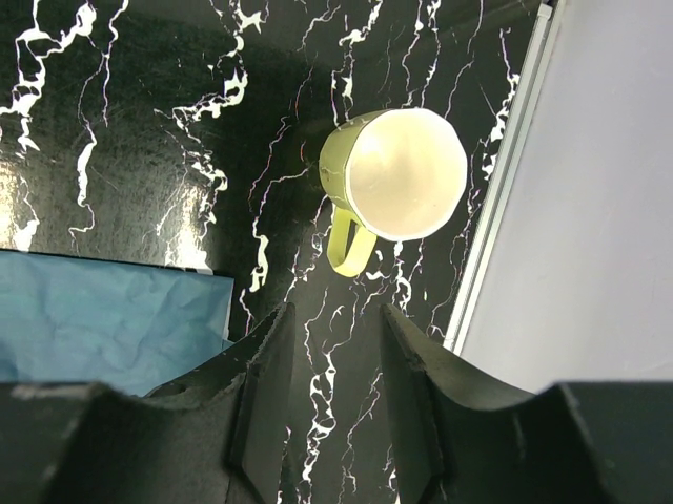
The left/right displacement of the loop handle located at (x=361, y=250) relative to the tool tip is 0.016 m right.
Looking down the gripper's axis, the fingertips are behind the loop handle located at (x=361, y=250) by 0.102 m.
